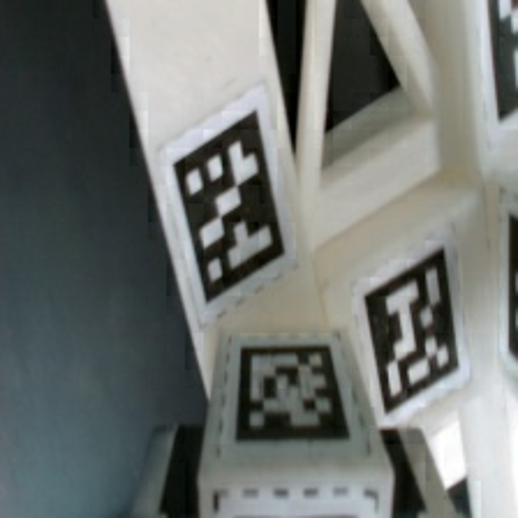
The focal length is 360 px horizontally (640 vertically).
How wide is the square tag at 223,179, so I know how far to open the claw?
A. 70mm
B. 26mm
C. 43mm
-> B. 26mm
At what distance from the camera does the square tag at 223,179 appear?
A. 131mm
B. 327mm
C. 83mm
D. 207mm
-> C. 83mm
